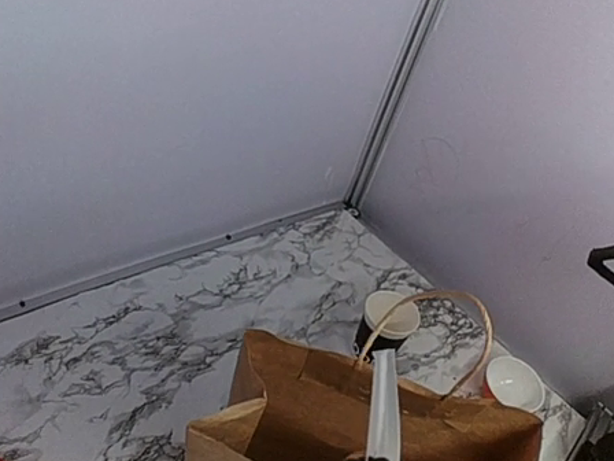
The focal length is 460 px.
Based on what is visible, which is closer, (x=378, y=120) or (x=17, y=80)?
(x=17, y=80)

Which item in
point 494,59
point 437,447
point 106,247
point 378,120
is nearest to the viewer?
point 437,447

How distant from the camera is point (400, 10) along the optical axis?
81.2 cm

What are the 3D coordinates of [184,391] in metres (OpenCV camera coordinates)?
(-0.176, 0.223, 0.611)

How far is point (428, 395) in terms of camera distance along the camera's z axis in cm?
33.5

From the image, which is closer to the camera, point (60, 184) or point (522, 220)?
point (60, 184)

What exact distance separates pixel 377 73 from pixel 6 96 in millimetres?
681

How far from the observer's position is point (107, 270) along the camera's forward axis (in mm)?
743

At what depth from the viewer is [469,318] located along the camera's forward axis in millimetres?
869

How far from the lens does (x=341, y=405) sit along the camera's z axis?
1.248 feet

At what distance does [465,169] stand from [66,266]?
0.755 m

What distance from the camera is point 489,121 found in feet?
2.667

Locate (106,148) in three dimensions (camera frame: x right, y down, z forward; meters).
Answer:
(-0.288, -0.115, 0.615)

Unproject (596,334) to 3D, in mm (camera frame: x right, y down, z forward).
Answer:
(541, 197, 736)

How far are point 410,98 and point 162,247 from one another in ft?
1.917

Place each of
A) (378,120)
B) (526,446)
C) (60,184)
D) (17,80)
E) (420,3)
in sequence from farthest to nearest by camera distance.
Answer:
(378,120)
(420,3)
(60,184)
(17,80)
(526,446)

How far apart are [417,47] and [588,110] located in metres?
0.370

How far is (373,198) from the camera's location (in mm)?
1089

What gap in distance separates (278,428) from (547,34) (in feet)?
2.435

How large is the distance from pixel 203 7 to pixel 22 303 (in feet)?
1.734

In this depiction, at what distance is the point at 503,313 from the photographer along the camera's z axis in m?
0.888

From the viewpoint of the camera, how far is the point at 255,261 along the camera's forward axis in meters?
0.855
